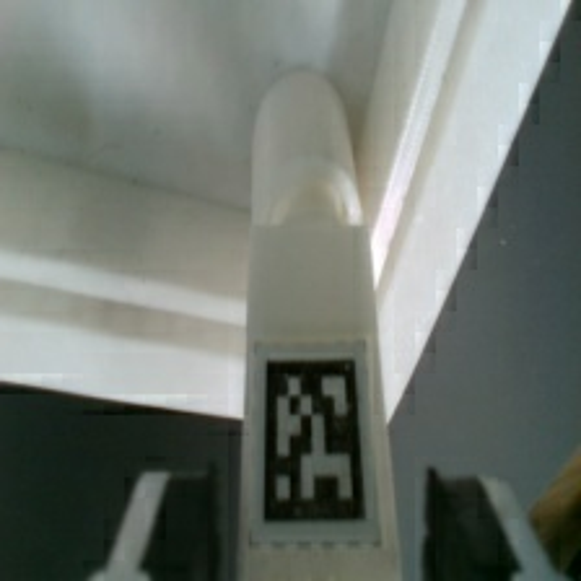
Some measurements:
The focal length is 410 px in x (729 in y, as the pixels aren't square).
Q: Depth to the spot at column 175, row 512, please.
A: ~76 millimeters
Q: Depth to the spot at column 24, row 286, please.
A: ~129 millimeters
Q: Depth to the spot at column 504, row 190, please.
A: ~158 millimeters
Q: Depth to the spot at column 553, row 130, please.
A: ~148 millimeters
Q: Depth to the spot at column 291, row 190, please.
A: ~115 millimeters
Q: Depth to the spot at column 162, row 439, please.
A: ~213 millimeters
